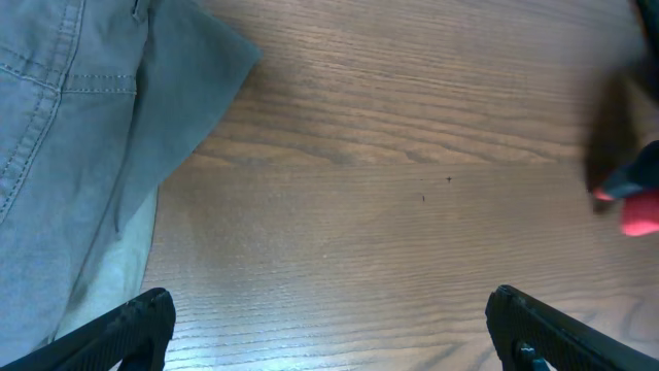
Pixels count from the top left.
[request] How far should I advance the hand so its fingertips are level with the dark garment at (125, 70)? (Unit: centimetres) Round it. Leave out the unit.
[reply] 13
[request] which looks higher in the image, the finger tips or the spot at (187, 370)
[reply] the finger tips
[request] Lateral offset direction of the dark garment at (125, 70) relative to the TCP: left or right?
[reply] left
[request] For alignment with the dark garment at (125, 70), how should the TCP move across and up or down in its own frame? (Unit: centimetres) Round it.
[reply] left 12 / up 5
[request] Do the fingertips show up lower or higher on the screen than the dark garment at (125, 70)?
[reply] lower
